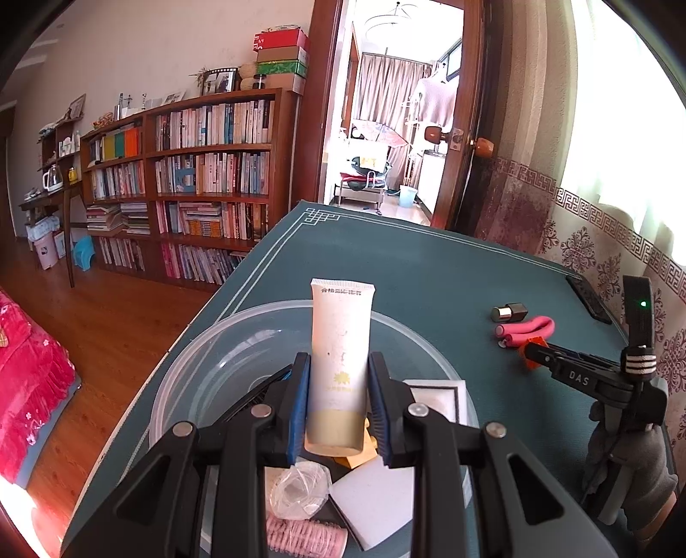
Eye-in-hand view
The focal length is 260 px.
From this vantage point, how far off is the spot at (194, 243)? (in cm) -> Depth: 125.9 centimetres.
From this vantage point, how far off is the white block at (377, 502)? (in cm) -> Depth: 11.0 centimetres.
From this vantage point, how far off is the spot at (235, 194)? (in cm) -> Depth: 113.3 centimetres.
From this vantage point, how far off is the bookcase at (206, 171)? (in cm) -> Depth: 108.0 centimetres.
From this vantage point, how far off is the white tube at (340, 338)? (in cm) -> Depth: 10.9 centimetres.
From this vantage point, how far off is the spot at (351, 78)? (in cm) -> Depth: 311.8 centimetres.
